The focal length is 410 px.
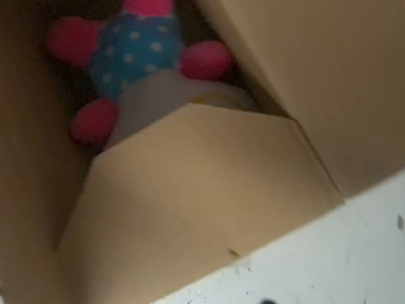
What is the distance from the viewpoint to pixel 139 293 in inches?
7.75

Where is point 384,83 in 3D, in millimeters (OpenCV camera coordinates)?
(75, -28, 188)

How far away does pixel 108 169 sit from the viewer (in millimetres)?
201

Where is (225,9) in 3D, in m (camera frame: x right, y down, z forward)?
(0.011, -0.066, 0.198)

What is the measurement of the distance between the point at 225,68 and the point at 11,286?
193mm

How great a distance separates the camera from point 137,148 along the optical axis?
200 mm

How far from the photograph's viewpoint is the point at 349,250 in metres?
0.348

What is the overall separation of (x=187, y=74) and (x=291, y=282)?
17.2 cm

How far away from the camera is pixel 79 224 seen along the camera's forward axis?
0.202 m

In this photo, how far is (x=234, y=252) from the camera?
0.636 feet

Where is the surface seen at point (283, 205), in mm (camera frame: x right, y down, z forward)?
(33, 20, 193)

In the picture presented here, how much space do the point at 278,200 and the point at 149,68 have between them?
13.9 centimetres

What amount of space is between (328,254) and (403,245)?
5.1 centimetres

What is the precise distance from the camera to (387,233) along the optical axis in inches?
13.59

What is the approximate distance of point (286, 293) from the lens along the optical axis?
351 mm

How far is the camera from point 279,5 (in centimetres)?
19.4
